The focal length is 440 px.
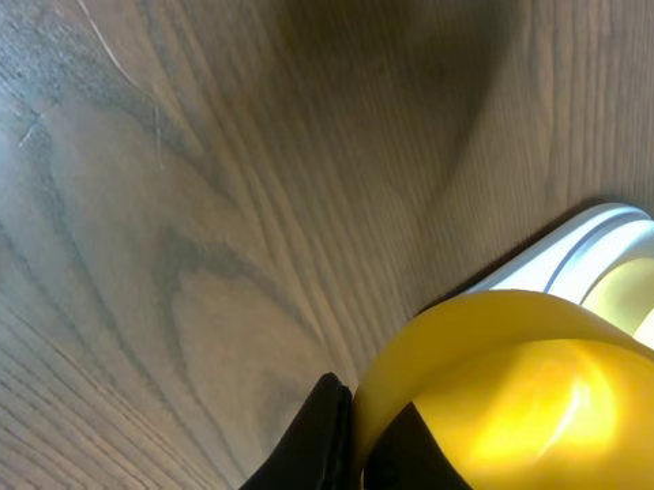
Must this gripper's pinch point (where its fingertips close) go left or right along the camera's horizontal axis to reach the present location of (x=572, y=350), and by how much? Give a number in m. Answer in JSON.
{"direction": "right", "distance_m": 0.048}

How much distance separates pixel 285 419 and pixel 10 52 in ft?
0.73

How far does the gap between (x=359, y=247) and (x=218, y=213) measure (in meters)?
0.08

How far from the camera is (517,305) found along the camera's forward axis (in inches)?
3.54

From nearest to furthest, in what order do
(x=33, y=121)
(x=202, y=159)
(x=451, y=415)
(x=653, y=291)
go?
(x=451, y=415), (x=33, y=121), (x=202, y=159), (x=653, y=291)

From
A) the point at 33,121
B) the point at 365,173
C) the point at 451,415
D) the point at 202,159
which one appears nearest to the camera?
the point at 451,415

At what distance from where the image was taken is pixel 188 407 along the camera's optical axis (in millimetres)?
241

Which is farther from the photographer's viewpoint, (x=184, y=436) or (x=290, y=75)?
(x=184, y=436)

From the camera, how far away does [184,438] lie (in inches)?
9.76

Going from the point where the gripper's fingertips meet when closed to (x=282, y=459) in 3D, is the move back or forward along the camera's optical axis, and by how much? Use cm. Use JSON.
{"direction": "back", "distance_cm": 3.5}

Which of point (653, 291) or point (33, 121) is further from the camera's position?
point (653, 291)

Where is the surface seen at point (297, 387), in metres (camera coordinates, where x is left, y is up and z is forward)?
(0.017, -0.085, 0.267)

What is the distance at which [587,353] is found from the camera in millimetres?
94

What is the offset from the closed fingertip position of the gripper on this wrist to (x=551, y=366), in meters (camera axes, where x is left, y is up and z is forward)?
(-0.045, 0.006, 0.003)

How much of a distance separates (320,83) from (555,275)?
201mm

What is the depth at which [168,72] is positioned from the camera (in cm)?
17.7

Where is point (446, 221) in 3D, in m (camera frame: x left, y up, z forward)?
(-0.072, 0.014, 0.263)

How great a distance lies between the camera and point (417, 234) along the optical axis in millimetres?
258

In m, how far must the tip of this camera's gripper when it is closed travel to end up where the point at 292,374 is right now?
0.17

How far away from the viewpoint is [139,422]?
23.3cm

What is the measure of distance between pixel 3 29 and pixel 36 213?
0.06 m

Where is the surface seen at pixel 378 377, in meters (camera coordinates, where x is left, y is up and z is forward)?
(-0.010, -0.026, 0.085)

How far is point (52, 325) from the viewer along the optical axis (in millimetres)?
197

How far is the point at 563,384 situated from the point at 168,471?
0.755ft

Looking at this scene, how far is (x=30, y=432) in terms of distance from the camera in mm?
212

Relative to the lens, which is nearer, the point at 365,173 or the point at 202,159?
the point at 202,159

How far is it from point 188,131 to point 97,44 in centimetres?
4.3
